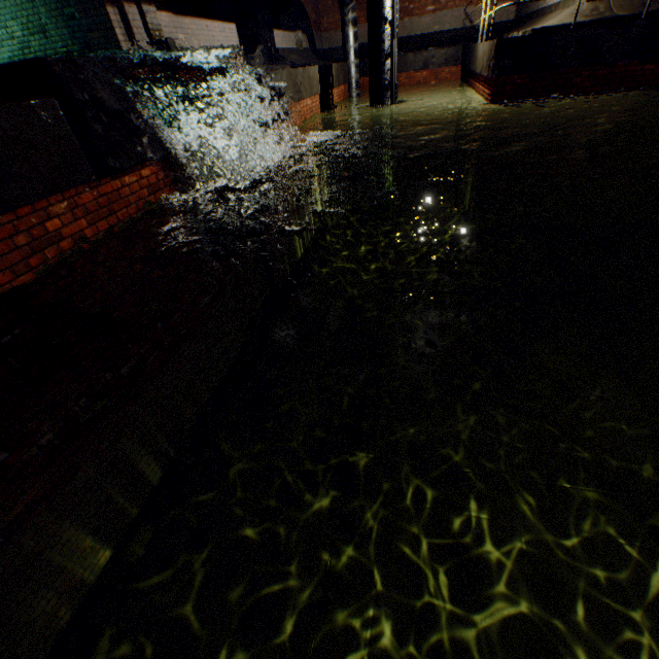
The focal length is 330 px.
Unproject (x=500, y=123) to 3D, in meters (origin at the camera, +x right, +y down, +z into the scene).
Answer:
(4.28, -5.15, 8.23)

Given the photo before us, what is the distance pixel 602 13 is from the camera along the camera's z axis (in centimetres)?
774

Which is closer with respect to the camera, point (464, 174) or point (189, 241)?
point (189, 241)

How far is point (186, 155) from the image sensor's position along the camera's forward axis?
502 cm

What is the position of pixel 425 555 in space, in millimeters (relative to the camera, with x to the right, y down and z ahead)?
(1307, 3068, 4473)

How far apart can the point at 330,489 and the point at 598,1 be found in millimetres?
12582

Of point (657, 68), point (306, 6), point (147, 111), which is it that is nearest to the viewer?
point (147, 111)

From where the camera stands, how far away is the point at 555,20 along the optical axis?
8.52 metres

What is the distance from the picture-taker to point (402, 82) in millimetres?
16078

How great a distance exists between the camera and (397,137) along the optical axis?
1756 cm

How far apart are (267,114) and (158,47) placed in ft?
7.88

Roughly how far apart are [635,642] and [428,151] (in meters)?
19.2

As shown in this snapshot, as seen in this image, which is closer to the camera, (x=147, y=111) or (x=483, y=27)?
(x=147, y=111)

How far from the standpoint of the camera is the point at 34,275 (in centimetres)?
294

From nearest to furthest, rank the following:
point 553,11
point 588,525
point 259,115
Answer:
point 588,525
point 259,115
point 553,11

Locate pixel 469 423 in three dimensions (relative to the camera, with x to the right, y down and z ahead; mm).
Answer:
(2516, 1699, 5941)

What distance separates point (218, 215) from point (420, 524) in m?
5.97

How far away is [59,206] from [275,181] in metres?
5.25

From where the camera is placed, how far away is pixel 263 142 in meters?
6.96

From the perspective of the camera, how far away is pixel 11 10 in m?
6.82

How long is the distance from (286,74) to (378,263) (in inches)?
212

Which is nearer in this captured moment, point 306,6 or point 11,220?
point 11,220

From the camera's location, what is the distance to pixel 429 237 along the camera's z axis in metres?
10.9
